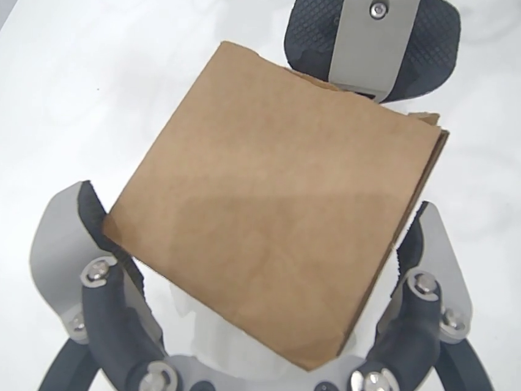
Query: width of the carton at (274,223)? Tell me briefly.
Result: It measures about 7.8 cm.
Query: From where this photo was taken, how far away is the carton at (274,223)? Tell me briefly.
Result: That's 8.2 cm.
